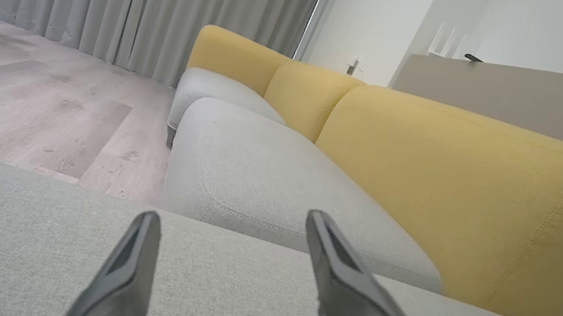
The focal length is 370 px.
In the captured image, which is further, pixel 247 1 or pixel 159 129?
pixel 247 1

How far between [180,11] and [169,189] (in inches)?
115.55

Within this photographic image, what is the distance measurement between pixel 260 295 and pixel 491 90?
53.10 inches

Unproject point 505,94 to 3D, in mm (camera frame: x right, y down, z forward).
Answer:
(728, -207, 1338)

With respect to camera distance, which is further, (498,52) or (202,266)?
(498,52)

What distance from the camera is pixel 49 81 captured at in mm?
1970

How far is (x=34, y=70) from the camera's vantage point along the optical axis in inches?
80.04

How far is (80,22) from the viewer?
3148 millimetres

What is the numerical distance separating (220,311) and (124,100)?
7.350ft

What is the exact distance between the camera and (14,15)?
9.810ft

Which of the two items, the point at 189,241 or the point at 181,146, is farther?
the point at 181,146

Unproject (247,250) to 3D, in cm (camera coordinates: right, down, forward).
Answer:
(-3.8, 10.4, 41.5)

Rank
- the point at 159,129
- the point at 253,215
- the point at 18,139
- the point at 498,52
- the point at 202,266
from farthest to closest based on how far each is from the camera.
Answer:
the point at 159,129 > the point at 498,52 > the point at 18,139 > the point at 253,215 > the point at 202,266

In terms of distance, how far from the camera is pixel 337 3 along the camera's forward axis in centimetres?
310.5

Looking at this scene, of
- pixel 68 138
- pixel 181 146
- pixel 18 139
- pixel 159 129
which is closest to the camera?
pixel 181 146

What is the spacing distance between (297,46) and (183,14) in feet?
3.60

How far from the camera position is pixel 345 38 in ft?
8.88

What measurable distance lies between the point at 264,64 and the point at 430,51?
1.22 metres

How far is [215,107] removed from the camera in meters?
1.35

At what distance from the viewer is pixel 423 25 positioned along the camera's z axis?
74.89 inches

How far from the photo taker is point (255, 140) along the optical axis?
3.369 ft

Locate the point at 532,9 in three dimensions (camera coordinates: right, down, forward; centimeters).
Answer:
(98.6, -58.6, 164.0)

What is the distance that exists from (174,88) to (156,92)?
553mm
